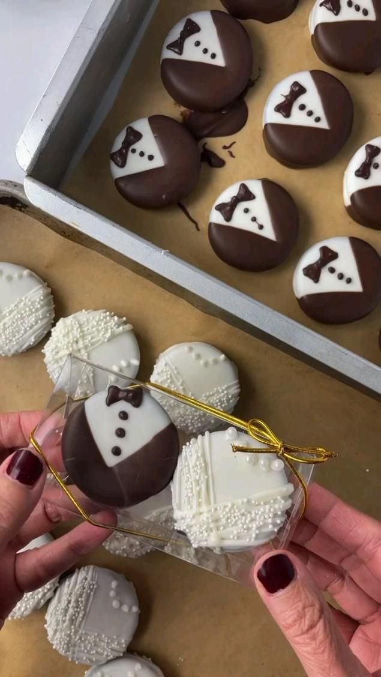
how far away is the dark chocolate bow tie at column 126, row 147 from the round cookie at column 120, row 447
around 18.9 cm
distance from camera to the dark chocolate bow tie at column 126, row 147?
around 50.0 cm
Report the depth value at the cookie with pearl beads at column 228, row 492.
around 37.8 cm
Give an estimate of the distance between the cookie with pearl beads at column 228, row 492 and the packaged cookie pair at column 176, row 468.
around 2.5 cm
would the round cookie at column 120, row 447 be more than 7.9 cm across
Reply YES or NO.
NO
